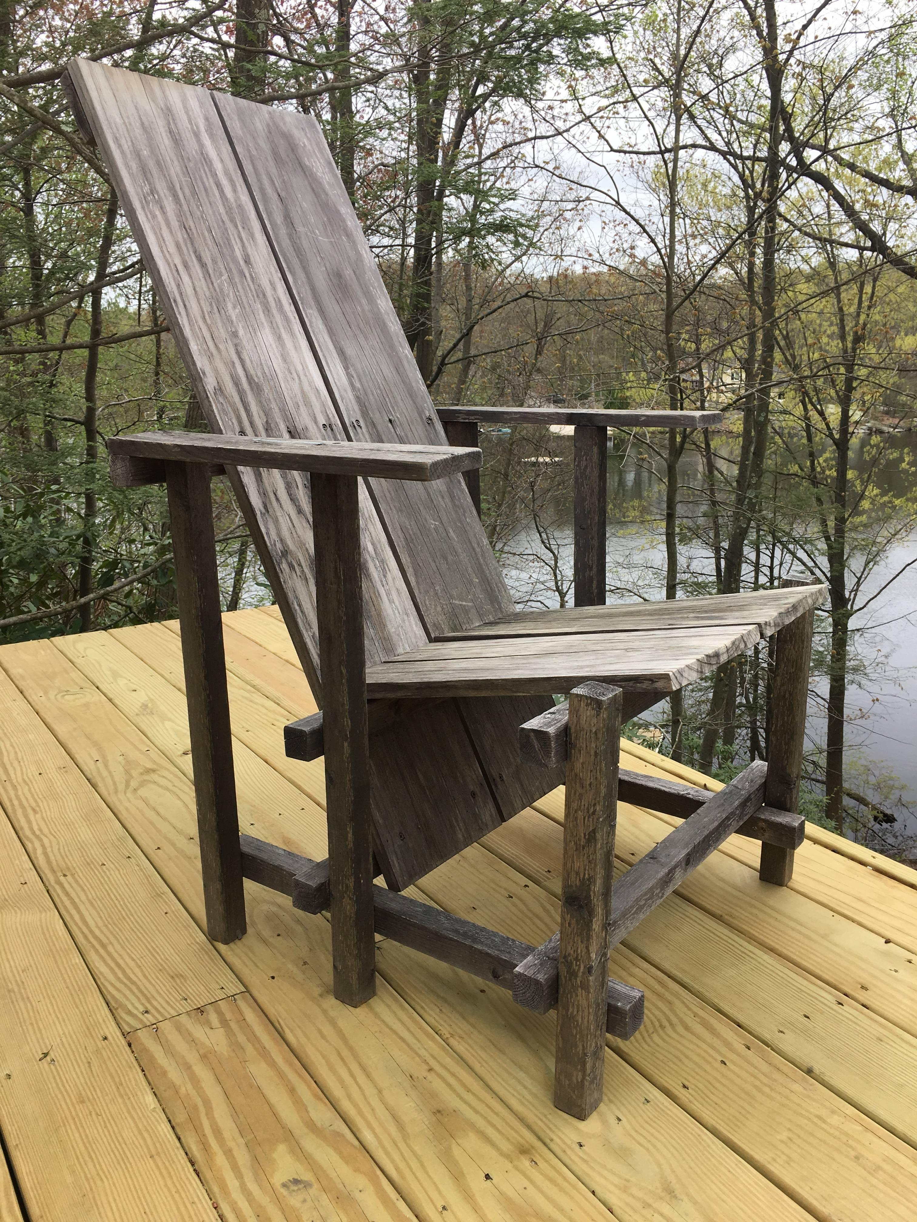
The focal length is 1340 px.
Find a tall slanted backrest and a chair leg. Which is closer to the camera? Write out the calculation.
Tall slanted backrest: pixel (319, 378), depth ≈ 147.5 cm
Chair leg: pixel (344, 733), depth ≈ 119.4 cm
Compare the depths: 119.4 < 147.5
Answer: chair leg
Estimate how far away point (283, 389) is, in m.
1.417
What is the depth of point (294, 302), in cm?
148.9
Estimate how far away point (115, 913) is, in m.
1.411
